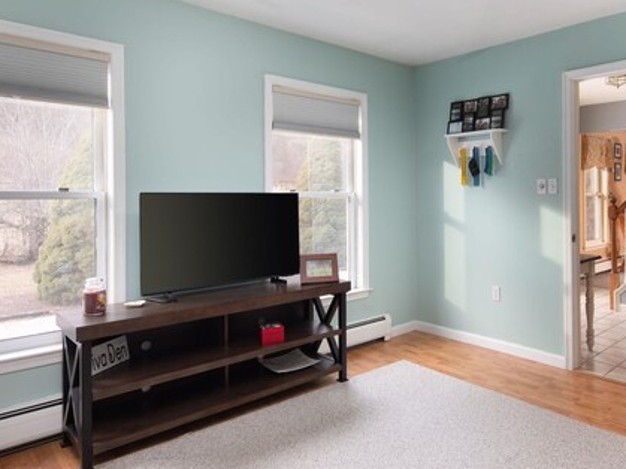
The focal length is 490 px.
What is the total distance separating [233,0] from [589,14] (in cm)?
234

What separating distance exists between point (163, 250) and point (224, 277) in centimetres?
40

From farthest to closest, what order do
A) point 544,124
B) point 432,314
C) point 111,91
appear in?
point 432,314
point 544,124
point 111,91

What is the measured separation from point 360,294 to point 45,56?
2754 mm

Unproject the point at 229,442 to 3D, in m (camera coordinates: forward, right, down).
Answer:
(2.53, -0.42, 1.05)

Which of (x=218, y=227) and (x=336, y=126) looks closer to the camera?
(x=218, y=227)

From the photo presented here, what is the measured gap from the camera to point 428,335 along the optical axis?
4.41 meters

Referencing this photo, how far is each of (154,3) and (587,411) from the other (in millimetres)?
3477

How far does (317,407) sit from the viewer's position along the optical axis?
9.58ft

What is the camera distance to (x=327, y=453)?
7.90 feet

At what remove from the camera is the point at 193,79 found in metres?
3.02

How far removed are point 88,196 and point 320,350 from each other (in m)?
1.96

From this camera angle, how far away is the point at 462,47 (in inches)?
151

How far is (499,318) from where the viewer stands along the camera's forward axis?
156 inches

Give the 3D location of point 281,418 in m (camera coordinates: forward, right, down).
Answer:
(2.78, -0.17, 1.03)

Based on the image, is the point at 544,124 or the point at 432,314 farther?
the point at 432,314

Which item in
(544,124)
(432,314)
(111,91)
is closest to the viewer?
(111,91)

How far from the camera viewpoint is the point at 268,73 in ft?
11.1

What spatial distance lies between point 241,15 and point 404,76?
178 cm

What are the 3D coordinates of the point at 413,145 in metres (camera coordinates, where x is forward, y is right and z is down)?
(4.46, 0.93, -0.83)

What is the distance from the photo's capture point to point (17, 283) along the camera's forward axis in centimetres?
258

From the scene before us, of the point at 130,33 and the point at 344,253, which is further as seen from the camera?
the point at 344,253

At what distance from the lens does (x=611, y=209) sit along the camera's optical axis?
5296mm
